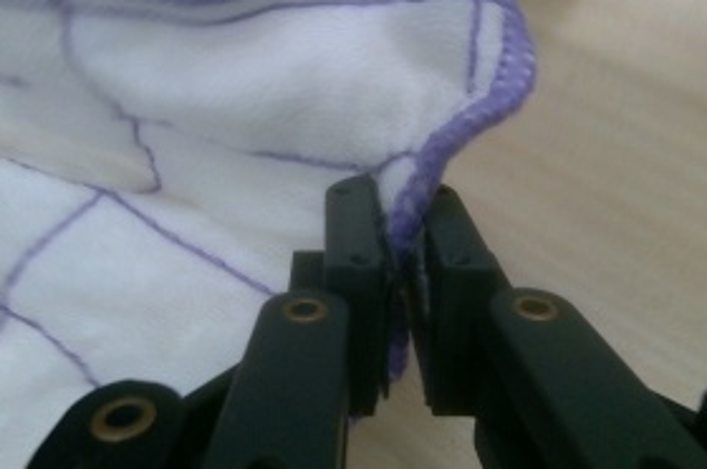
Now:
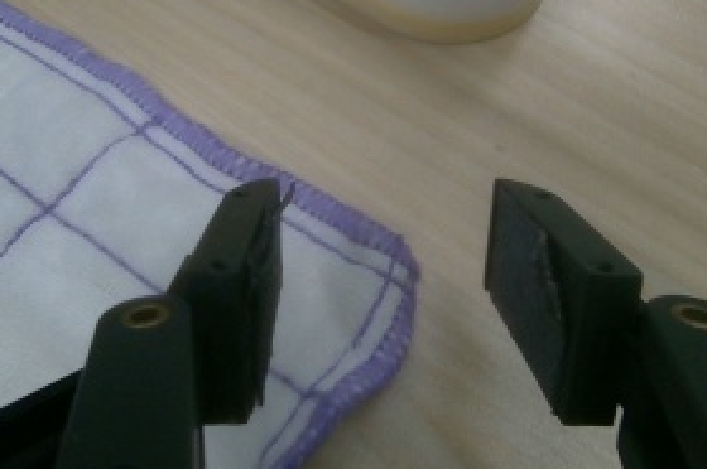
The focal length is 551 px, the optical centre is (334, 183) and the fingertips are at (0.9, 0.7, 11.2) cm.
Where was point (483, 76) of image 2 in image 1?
[553, 18]
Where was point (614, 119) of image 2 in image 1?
[682, 47]
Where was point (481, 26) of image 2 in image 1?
out of view
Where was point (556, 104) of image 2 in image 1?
[624, 37]
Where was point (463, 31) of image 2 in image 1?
out of view
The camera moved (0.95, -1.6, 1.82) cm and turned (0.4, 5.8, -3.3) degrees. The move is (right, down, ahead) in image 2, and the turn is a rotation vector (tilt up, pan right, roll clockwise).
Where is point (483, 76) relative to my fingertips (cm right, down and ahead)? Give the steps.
In image 1: (553, 18)
Lens distortion: small
Without the rotation = (553, 18) rotated by (-0.4, -5.8, 3.3) degrees = (499, 39)
Parallax in y = 39 - 76 = -37 px
Pixels from centre = 39 - 183 = -144 px
Depth = (focal length * move down - pixels from centre * move ahead) / parallax = (551 * (-1.6) - (-144) * 1.82) / (-37) = (-881.6 - (-262.08)) / (-37) = -619.52 / (-37) = 16.7 cm
Right of the camera = (x - centre x) * depth / focal length = (483 - 334) * 16.7 / 551 = 4.5 cm
Down from the camera = (y - centre y) * depth / focal length = (76 - 183) * 16.7 / 551 = -3.2 cm
Offset = (right, down, depth) - fingertips = (4.5, -3.2, 16.7) - (0.9, 0.7, 11.2) = (3.6, -3.9, 5.5) cm
Would closing now pinch that exact spot? no
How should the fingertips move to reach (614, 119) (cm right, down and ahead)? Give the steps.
In image 1: (682, 47)
Lens distortion: small
Without the rotation = (682, 47) rotated by (-0.4, -5.8, 3.3) degrees = (615, 76)
Parallax in y = 76 - 119 = -43 px
Pixels from centre = 76 - 183 = -107 px
Depth = (focal length * move down - pixels from centre * move ahead) / parallax = (551 * (-1.6) - (-107) * 1.82) / (-43) = (-881.6 - (-194.74)) / (-43) = -686.86 / (-43) = 16.0 cm
Right of the camera = (x - centre x) * depth / focal length = (614 - 334) * 16.0 / 551 = 8.1 cm
Down from the camera = (y - centre y) * depth / focal length = (119 - 183) * 16.0 / 551 = -1.9 cm
Offset = (right, down, depth) - fingertips = (8.1, -1.9, 16.0) - (0.9, 0.7, 11.2) = (7.2, -2.6, 4.8) cm
Would closing now pinch that exact spot? no
